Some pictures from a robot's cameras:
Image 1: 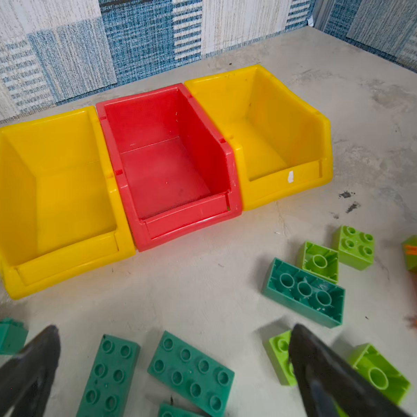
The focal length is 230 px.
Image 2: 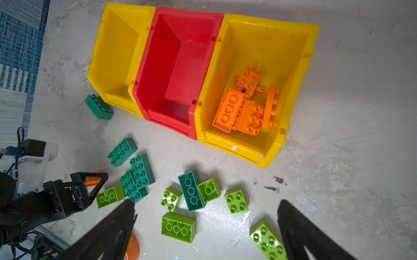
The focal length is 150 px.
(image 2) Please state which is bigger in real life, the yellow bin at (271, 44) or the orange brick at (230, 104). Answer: yellow bin
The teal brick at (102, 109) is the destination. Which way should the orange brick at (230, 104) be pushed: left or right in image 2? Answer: left
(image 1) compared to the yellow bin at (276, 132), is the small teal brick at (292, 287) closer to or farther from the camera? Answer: closer
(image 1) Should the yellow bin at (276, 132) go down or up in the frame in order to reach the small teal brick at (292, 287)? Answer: down
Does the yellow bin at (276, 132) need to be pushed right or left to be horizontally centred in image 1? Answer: left
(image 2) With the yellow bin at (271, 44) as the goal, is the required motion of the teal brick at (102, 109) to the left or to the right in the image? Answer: right
